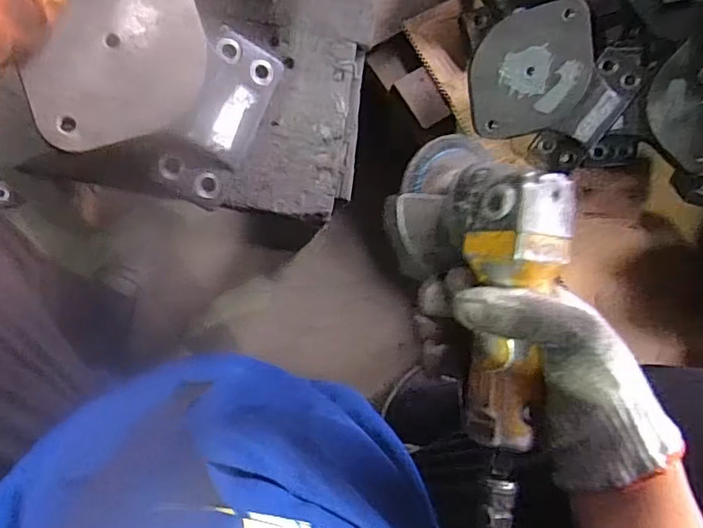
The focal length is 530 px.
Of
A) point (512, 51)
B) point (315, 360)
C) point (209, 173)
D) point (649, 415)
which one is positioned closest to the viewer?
point (649, 415)

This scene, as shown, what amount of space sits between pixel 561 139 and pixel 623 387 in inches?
18.87

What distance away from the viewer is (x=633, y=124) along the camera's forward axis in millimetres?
718

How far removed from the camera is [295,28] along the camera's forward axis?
492 millimetres

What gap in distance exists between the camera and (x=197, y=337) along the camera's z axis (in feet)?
2.432

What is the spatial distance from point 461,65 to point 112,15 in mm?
487

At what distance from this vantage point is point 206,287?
0.741m

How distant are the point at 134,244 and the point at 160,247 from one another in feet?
0.115

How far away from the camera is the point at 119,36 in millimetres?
373

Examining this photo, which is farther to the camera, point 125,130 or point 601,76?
point 601,76

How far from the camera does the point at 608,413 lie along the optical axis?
0.305 m

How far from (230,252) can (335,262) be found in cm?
15.5

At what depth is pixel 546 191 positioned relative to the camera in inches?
12.54

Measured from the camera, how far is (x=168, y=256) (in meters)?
0.701

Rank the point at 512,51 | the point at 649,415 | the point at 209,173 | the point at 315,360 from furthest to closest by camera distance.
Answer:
the point at 315,360 → the point at 512,51 → the point at 209,173 → the point at 649,415

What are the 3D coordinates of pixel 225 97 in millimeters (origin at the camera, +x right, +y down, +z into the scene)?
(-105, -136, 421)

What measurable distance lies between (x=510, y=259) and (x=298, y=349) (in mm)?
527

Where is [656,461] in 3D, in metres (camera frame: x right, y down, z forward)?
(0.160, 0.106, 0.302)

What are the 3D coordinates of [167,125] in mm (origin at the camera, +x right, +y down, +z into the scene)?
(-146, -108, 399)

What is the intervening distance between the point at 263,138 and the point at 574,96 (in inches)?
16.31

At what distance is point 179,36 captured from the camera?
39.5cm

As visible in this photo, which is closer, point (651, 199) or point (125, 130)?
point (125, 130)

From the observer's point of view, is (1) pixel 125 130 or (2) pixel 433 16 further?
(2) pixel 433 16
